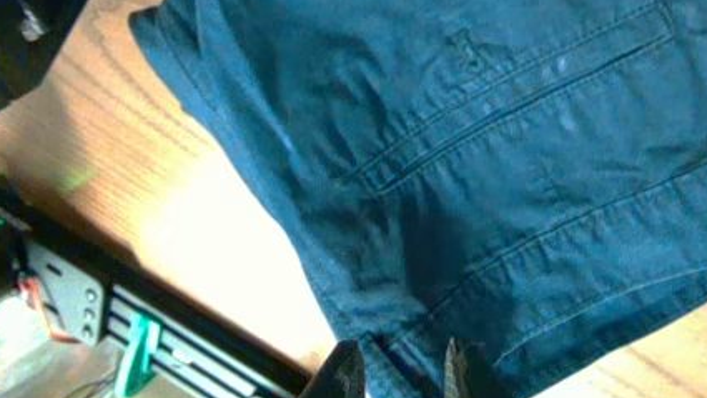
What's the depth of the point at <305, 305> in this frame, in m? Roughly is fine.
about 0.36 metres
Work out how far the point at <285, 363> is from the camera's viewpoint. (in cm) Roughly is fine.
about 39 centimetres
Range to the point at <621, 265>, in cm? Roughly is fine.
about 21 centimetres
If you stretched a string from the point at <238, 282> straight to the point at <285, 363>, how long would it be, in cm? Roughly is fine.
about 7 centimetres
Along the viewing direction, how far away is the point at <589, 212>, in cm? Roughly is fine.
about 22 centimetres
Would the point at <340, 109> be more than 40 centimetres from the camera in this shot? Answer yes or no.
no
